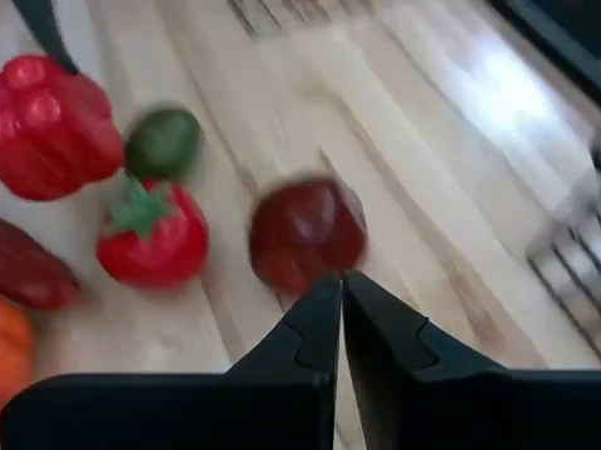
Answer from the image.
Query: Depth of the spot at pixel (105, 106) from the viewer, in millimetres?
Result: I'd say 232 millimetres.
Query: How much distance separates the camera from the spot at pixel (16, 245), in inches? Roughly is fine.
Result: Roughly 10 inches from the viewpoint.
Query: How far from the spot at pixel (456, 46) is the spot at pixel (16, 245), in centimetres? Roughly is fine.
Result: They're about 43 centimetres apart.
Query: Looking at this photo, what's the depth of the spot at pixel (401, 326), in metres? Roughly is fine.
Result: Depth: 0.07 metres.
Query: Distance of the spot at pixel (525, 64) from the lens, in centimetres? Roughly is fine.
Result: Roughly 41 centimetres.
